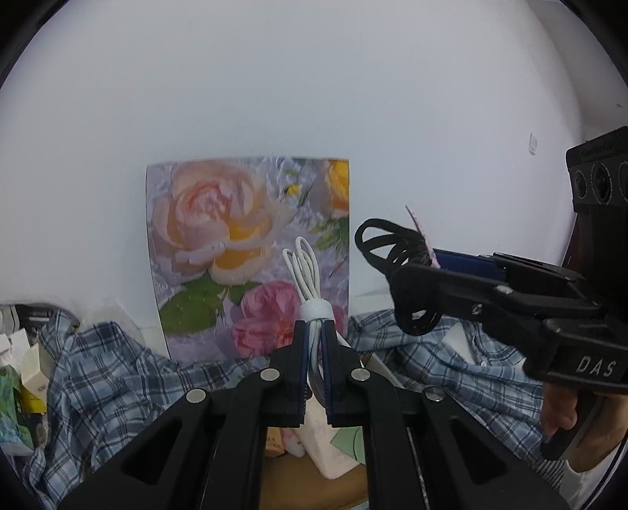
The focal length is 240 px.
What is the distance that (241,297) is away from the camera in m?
0.328

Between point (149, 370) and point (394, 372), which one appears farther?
point (394, 372)

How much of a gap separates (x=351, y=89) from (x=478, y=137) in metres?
0.418

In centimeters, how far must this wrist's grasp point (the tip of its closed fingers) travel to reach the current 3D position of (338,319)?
26.2

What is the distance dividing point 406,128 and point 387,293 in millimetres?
377

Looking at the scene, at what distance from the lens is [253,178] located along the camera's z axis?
304 mm

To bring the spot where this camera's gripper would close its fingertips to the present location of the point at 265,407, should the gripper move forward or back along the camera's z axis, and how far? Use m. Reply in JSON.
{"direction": "back", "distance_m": 0.063}

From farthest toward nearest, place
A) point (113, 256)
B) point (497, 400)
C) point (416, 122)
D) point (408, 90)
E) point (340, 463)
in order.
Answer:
point (416, 122) > point (408, 90) > point (113, 256) > point (497, 400) > point (340, 463)

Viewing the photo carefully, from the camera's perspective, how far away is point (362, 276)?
1.711ft

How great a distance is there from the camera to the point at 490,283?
7.2 cm

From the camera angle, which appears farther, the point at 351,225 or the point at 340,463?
the point at 351,225

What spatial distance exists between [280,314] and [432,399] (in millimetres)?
304

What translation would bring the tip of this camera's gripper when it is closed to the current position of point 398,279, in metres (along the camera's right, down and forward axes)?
(0.035, -0.029, -0.036)

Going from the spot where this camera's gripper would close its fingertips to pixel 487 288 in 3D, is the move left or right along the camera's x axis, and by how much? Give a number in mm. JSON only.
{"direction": "right", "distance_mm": 65}

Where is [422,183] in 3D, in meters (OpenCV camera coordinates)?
(0.241, -0.181, 0.474)

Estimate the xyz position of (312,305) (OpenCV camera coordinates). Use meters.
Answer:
(-0.001, 0.022, 0.129)

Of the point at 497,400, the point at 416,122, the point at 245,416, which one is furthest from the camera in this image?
the point at 416,122

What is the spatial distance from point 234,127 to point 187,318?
28.7 centimetres

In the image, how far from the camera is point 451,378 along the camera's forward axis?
0.302 m

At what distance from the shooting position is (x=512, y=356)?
0.329 metres

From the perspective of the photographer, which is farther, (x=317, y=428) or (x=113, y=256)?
(x=113, y=256)

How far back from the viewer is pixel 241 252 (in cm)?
31.8

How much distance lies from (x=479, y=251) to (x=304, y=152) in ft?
2.218

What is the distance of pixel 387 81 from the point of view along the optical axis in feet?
1.128

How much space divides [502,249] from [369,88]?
832mm

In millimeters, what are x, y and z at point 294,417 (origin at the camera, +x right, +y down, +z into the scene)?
(-6, 49, 67)

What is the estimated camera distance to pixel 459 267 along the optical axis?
113mm
